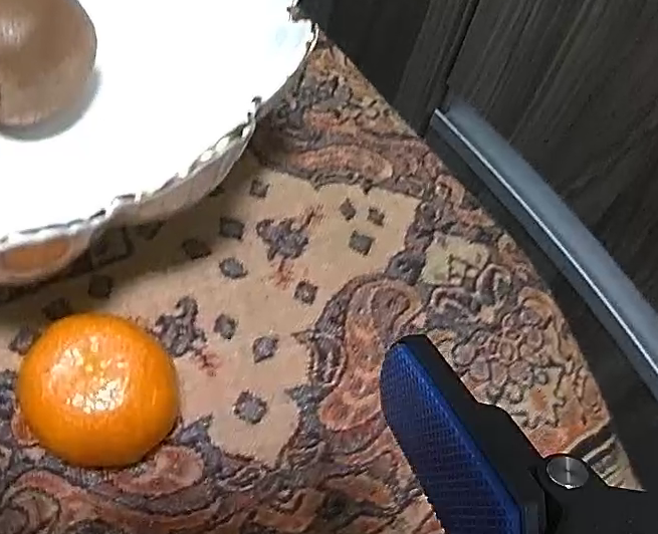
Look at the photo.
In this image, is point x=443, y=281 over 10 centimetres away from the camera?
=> Yes
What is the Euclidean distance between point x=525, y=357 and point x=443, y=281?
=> About 4.6 centimetres
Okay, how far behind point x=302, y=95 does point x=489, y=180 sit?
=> About 11.5 centimetres
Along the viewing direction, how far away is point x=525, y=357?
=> About 23.3 centimetres
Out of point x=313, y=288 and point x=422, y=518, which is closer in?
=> Point x=422, y=518
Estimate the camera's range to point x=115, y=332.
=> About 16.6 centimetres
